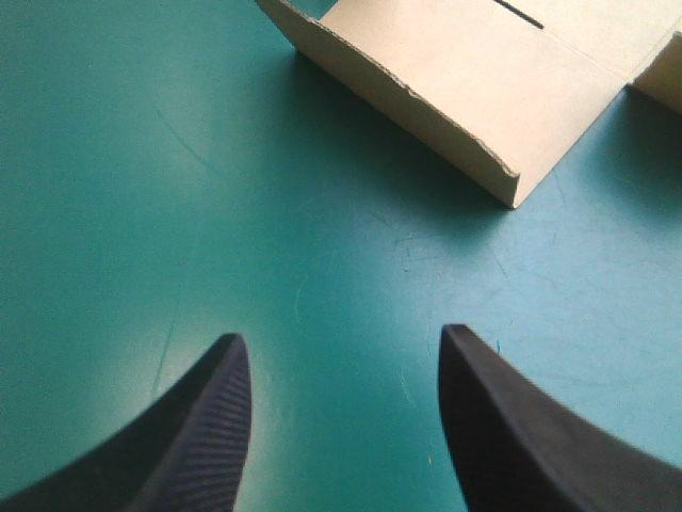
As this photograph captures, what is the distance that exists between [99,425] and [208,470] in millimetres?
255

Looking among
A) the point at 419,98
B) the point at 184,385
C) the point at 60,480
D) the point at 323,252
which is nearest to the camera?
the point at 60,480

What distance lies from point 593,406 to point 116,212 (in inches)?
11.80

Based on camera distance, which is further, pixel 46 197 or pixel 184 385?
pixel 46 197

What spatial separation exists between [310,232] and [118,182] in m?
0.133

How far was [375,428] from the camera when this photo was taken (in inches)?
11.26

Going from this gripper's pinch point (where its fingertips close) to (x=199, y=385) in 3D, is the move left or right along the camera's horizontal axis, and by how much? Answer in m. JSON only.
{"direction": "left", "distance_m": 0.025}

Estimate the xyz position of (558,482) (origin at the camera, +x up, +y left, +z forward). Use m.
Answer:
(-0.029, -0.026, 0.062)

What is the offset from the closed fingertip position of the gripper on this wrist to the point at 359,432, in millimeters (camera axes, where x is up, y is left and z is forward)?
(-78, -11, 167)

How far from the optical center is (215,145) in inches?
13.56

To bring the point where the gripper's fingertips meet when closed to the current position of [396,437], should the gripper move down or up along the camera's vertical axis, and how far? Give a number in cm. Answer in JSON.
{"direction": "down", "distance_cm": 8.0}

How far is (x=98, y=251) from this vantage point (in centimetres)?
33.4

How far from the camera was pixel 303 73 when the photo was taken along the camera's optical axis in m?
0.350

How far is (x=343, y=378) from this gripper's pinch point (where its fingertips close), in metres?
0.182

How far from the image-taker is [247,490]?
28.6 centimetres

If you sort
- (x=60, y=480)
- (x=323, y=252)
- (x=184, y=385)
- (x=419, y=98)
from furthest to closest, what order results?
(x=323, y=252) > (x=419, y=98) > (x=184, y=385) > (x=60, y=480)

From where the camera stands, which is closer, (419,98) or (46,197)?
(419,98)

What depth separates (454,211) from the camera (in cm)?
31.2

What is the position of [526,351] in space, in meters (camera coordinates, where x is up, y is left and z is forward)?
(-0.066, -0.103, 0.287)

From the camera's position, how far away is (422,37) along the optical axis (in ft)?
1.127

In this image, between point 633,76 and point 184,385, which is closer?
point 184,385

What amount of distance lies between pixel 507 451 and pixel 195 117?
1.042 ft

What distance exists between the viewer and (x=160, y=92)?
1.182ft

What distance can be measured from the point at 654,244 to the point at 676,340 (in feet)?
0.170

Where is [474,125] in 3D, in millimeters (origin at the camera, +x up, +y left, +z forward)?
(64, -84, 323)

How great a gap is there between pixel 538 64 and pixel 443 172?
9.0cm

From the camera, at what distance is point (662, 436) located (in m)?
0.269
